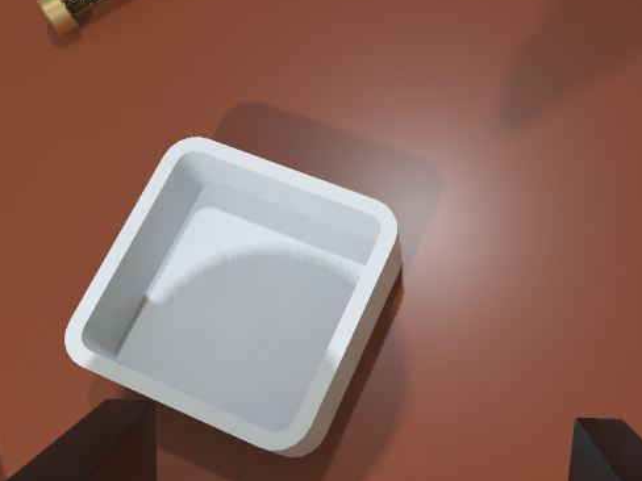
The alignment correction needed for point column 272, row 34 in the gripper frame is 4.8 cm to the left and 11.1 cm up.
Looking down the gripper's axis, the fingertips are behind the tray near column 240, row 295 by 16.7 cm.
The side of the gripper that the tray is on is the left.
